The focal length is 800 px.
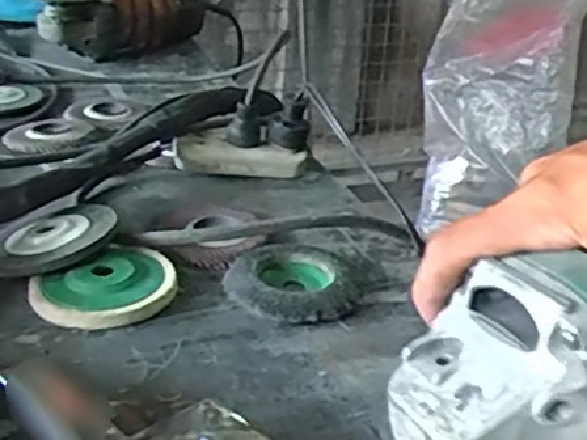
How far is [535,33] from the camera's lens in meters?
2.200

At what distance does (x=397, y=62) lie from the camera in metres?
2.447

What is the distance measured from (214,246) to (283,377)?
14.7cm

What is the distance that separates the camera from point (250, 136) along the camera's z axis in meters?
0.717

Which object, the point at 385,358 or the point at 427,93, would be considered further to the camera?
the point at 427,93

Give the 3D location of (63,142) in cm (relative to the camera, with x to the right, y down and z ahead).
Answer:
(-22.2, -7.5, 75.7)

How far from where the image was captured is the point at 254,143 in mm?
722

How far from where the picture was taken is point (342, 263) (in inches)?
22.24

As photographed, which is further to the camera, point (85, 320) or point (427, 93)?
point (427, 93)

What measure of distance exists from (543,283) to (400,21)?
2.162 meters

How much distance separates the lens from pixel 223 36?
2769mm

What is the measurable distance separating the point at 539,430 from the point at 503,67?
2063 millimetres

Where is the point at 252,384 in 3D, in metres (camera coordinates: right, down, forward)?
(-0.024, 0.095, 0.457)

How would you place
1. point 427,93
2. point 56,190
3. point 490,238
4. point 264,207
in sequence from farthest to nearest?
point 427,93 → point 264,207 → point 56,190 → point 490,238

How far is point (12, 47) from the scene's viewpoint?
42.09 inches

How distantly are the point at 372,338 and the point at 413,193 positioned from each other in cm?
198.1

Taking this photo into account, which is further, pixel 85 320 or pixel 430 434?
pixel 85 320

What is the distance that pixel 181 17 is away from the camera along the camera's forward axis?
43.40 inches

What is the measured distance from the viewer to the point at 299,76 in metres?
2.495

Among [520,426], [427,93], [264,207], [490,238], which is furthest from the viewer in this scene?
[427,93]

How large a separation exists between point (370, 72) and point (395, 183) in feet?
1.138

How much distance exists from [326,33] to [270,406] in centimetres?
220.6

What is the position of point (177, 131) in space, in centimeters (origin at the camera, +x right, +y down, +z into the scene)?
(-10.5, -8.0, 71.3)
